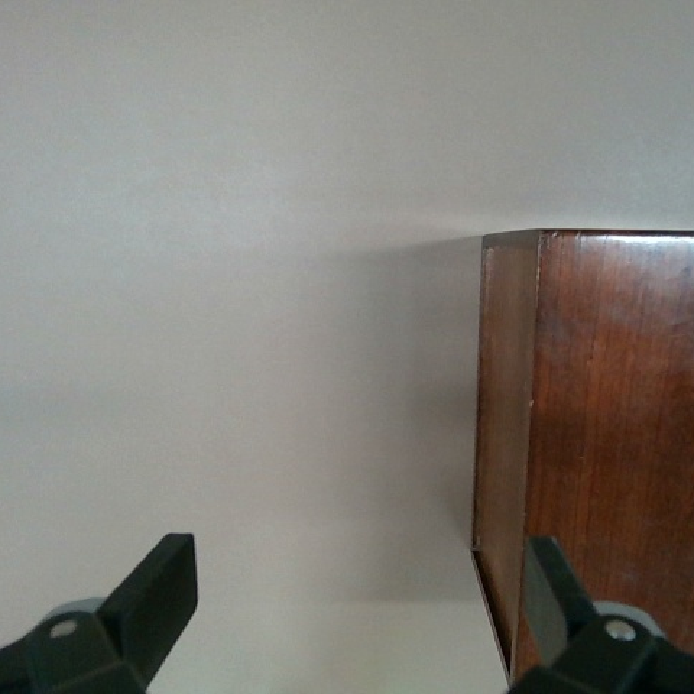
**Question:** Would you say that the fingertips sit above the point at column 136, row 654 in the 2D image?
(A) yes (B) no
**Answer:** (A)

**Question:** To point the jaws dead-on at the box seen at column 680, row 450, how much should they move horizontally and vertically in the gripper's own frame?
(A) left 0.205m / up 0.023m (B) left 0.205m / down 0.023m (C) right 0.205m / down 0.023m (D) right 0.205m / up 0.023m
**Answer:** (C)

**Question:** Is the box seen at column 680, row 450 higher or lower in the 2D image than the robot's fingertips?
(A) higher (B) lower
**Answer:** (A)

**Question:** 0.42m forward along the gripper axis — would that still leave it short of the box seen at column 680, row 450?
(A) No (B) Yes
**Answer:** (A)

